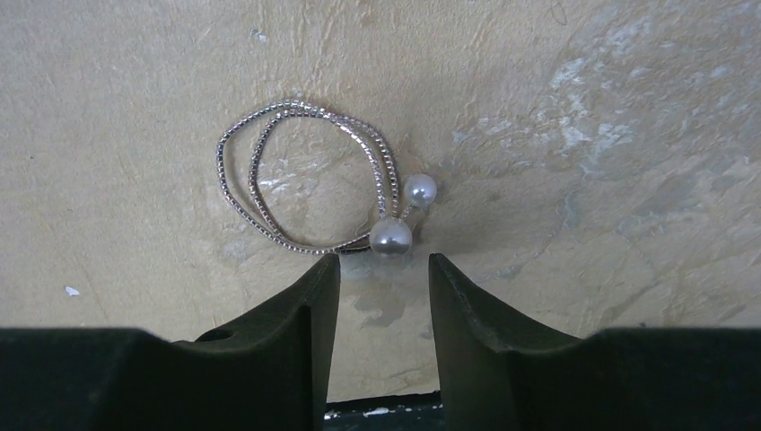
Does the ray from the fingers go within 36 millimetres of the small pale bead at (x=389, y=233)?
yes
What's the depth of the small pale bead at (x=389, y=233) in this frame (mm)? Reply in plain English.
138 millimetres.
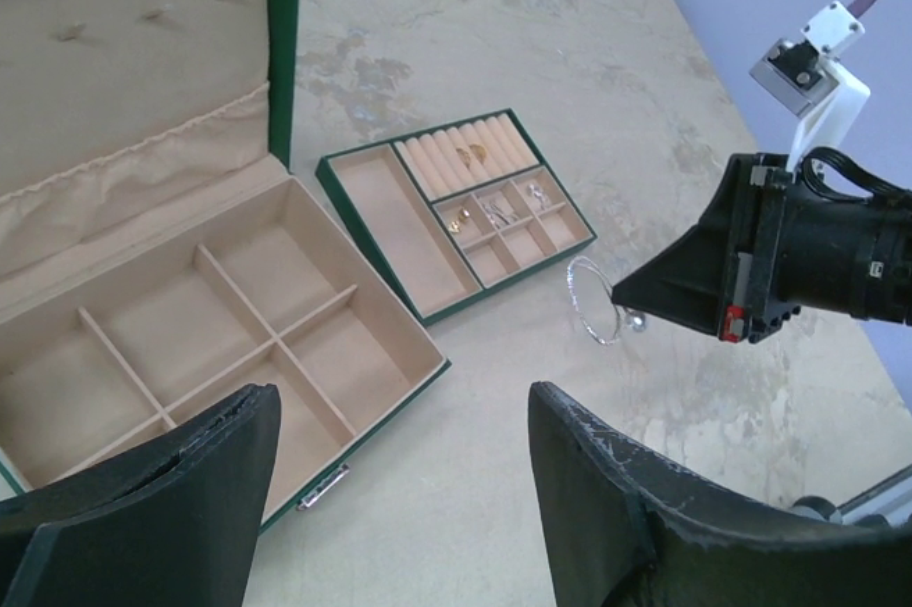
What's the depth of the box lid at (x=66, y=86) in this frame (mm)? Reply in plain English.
267 millimetres.
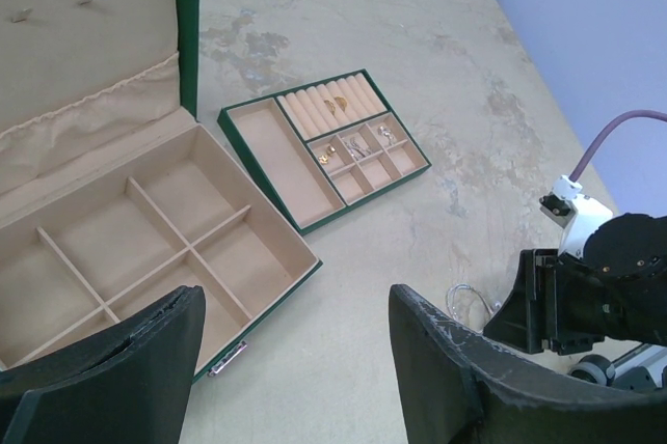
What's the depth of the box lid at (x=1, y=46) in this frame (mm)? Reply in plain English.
245 millimetres.
